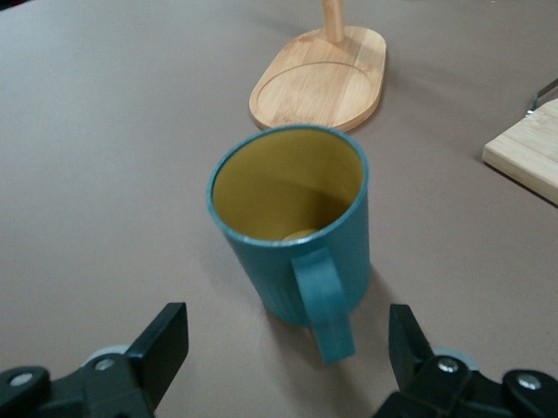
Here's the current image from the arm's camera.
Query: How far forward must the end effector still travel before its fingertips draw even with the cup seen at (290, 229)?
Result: 11 centimetres
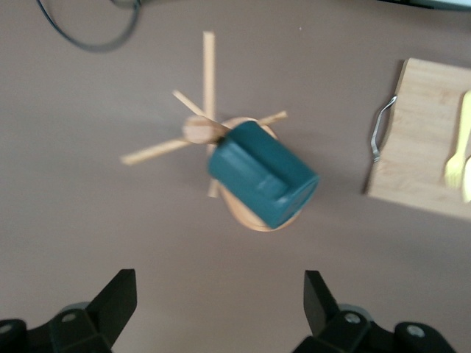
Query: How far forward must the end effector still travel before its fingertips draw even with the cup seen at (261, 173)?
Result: 10 centimetres
